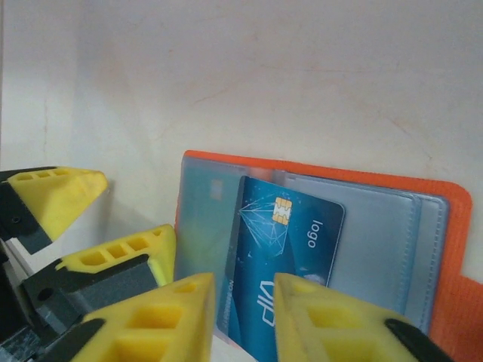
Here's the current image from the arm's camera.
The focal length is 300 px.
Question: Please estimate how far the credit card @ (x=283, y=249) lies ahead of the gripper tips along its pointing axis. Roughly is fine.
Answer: Around 4 centimeters forward.

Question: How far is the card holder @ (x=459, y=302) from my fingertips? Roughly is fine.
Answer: I estimate 7 centimeters.

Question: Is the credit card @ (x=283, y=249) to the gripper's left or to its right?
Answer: That's right.

